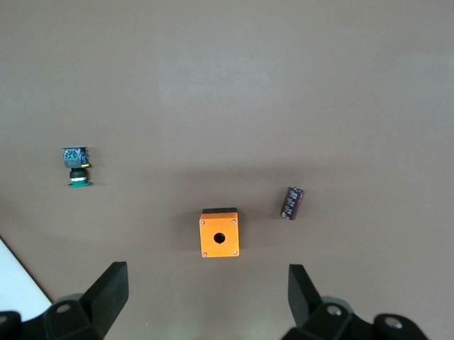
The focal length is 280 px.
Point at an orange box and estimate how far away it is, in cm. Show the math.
Location: (218, 223)
Opposite edges: (218, 208), (220, 257)
Size in pixels = sqrt((220 - 218)^2 + (257 - 208)^2) = 49 px
Real size: about 9.5 cm
Distance from the camera = focal length * real size / size in pixels = 280 * 9.5 / 49 = 54.3 cm
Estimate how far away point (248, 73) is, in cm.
51.8
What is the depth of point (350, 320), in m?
0.102
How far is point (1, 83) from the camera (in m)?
0.527
